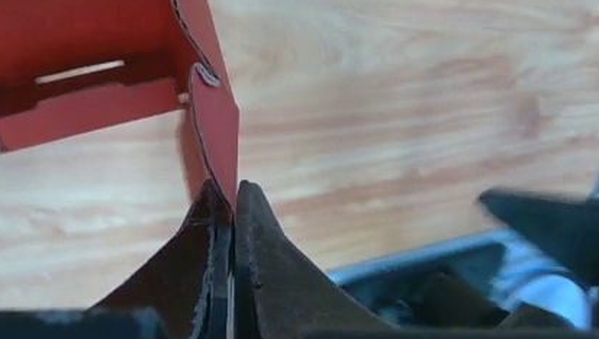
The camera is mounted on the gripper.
- Figure out whether pixel [18, 78] or pixel [453, 41] is nearer the camera.
- Looks like pixel [18, 78].
- i need the depth for pixel [459, 189]
No need to be exact.
- 55 centimeters from the camera.
- Please report the distance between the lens and pixel [501, 122]. No need to be exact.
- I'd say 54 centimeters.
